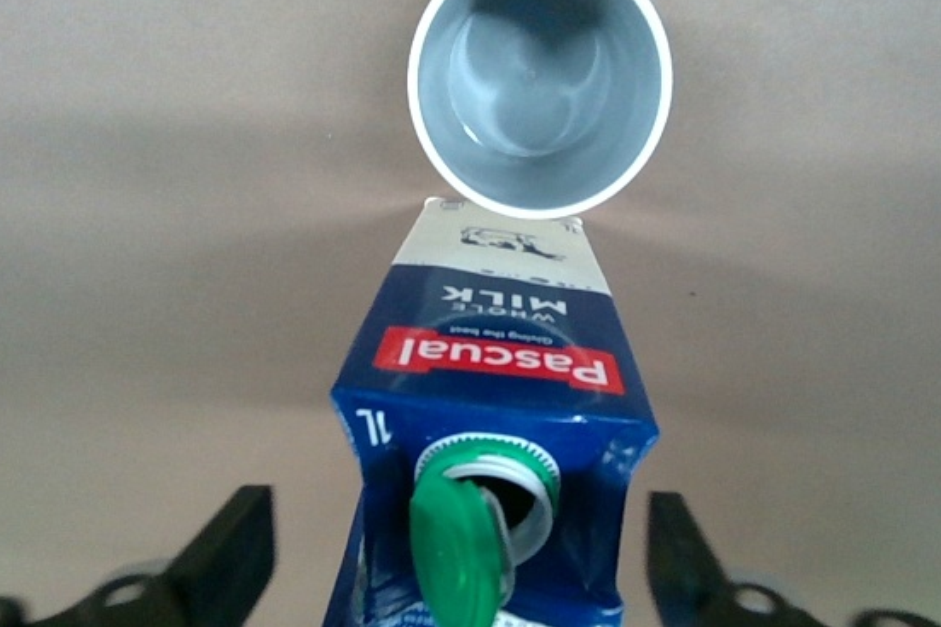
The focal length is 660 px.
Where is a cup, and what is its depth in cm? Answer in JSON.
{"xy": [541, 60], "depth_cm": 28.3}
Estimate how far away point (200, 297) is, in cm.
32.6
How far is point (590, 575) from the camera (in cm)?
13.8
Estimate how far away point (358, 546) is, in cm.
14.1
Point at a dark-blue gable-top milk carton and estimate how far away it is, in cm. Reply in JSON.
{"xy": [491, 404], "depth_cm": 13.3}
